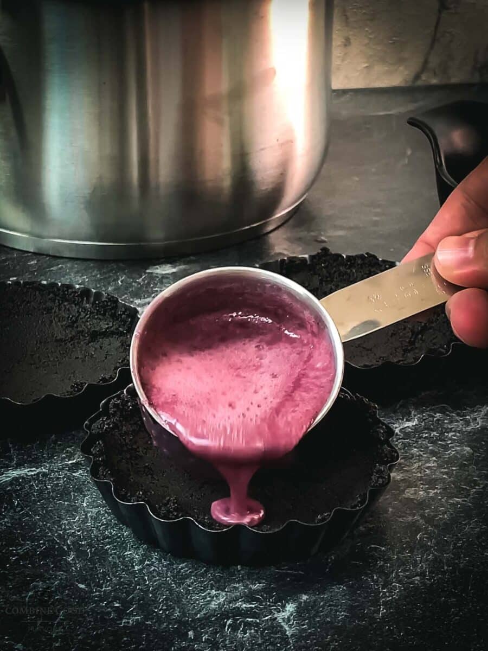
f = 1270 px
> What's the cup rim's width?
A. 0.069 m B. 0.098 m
A
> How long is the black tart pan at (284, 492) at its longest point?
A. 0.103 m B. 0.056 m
A
